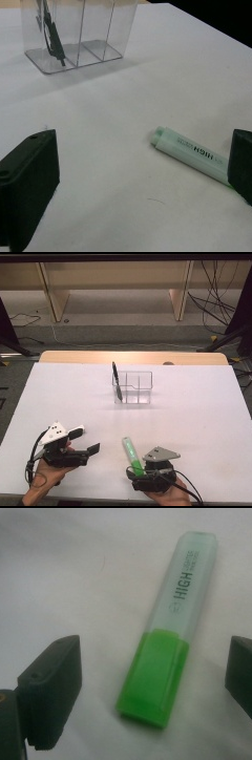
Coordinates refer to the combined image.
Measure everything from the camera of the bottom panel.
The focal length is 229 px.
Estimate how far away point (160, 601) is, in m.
0.124
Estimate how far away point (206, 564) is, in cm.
13.1
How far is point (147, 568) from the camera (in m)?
0.155
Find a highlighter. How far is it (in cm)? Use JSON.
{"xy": [170, 631], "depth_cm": 11.2}
